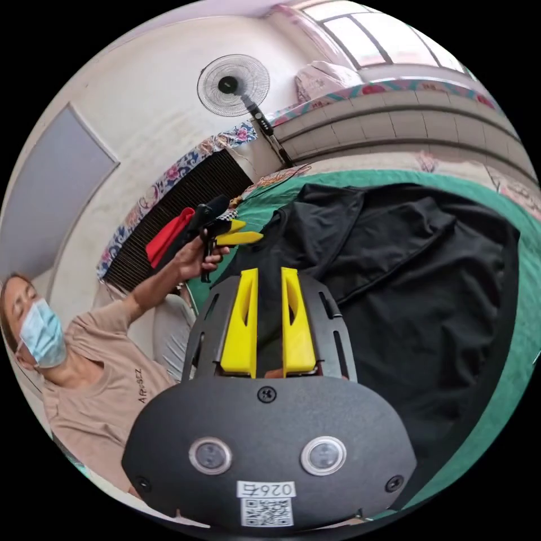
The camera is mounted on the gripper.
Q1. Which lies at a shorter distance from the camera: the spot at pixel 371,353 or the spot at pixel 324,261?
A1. spot at pixel 371,353

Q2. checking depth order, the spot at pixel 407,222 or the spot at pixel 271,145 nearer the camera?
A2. spot at pixel 407,222

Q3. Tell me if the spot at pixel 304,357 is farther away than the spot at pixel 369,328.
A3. no

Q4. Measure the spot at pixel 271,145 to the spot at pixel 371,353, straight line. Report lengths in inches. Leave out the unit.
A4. 89.8

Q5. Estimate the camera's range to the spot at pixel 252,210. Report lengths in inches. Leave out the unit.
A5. 41.7

